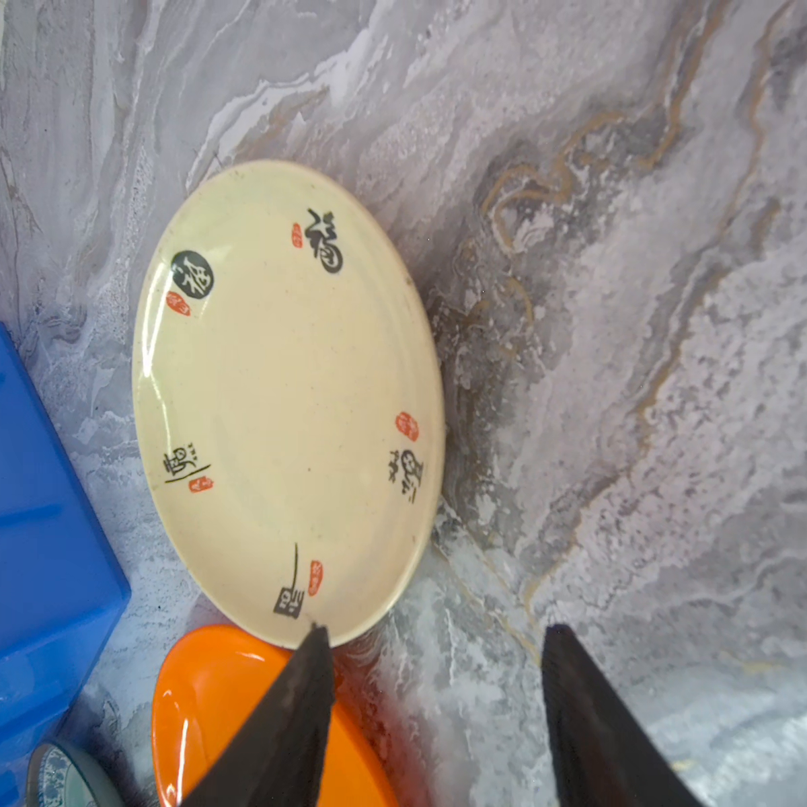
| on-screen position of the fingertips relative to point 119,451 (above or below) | below |
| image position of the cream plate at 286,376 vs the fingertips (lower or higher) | higher |
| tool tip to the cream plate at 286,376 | 11 cm |
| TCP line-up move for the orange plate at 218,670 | left by 9 cm, down by 9 cm |
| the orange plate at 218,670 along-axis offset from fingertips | 6 cm |
